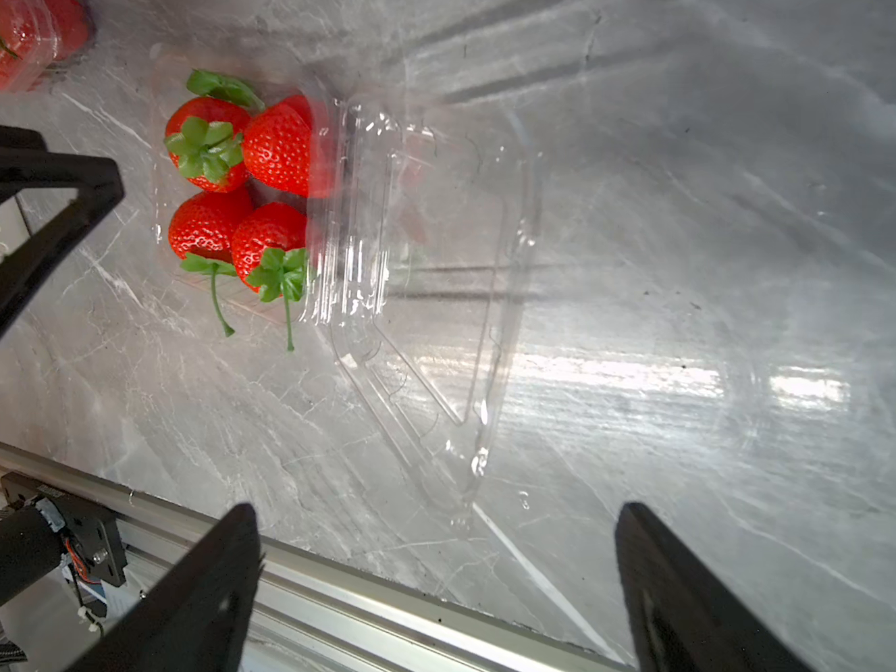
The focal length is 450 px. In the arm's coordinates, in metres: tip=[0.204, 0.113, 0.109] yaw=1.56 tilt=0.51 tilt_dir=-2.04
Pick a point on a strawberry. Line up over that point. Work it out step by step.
Strawberry: at (269, 254)
Spot straight below the gripper: (553, 348)
Offset right in the picture ≈ -0.113 m
Offset up in the picture ≈ 0.031 m
Picture right, in the arm's axes = (cos(yaw), sin(yaw)) = (cos(1.56), sin(1.56)) = (0.011, 1.000)
Picture up, in the arm's axes = (-sin(yaw), cos(yaw)) = (-1.000, 0.011)
Move = offset right × picture right + offset up × picture up = -0.113 × (0.011, 1.000) + 0.031 × (-1.000, 0.011) = (-0.032, -0.113) m
Target = tip + move = (0.204, 0.113) + (-0.032, -0.113) = (0.172, 0.000) m
Distance to move = √((-0.032)² + (-0.113)²) = 0.117 m
Lined up already (within 0.02 m)? 0.117 ≥ 0.02, so no
